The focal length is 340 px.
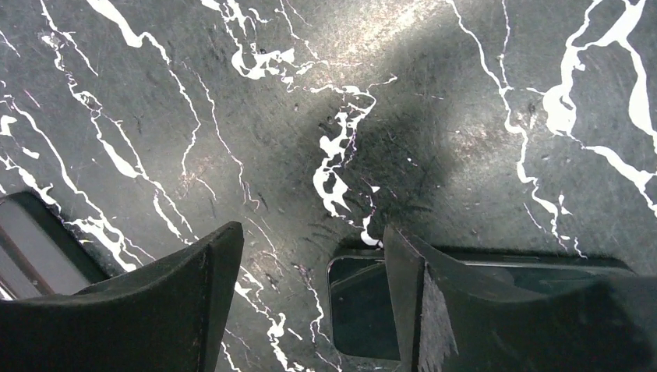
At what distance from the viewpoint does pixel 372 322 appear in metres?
0.185

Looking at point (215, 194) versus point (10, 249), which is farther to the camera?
point (10, 249)

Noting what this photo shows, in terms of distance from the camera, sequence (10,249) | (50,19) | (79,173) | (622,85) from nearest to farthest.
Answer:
1. (622,85)
2. (50,19)
3. (79,173)
4. (10,249)

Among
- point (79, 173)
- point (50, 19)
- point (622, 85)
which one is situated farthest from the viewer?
point (79, 173)

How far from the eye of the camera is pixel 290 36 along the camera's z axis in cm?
15.2

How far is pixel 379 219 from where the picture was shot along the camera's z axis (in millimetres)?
174

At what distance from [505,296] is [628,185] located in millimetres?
125

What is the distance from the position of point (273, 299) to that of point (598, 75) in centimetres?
19.6

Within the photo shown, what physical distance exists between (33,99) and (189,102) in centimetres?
10.1

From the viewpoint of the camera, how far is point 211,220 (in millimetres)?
196

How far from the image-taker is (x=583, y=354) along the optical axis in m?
0.039

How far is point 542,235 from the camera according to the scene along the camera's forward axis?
6.26 inches

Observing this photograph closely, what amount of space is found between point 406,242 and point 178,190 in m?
0.139

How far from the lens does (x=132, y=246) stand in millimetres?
217

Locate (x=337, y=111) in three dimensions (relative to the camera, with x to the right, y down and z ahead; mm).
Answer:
(4, -35, 159)

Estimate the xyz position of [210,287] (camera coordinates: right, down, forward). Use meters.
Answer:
(-0.038, 0.033, 0.108)

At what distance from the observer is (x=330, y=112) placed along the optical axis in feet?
0.525

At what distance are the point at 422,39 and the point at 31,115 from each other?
221 millimetres

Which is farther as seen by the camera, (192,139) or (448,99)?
(192,139)

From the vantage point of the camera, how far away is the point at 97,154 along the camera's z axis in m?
0.197

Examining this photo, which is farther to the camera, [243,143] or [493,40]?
[243,143]

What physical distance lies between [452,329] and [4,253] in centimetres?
30.0

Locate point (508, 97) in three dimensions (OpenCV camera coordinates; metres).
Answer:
(0.076, -0.037, 0.142)
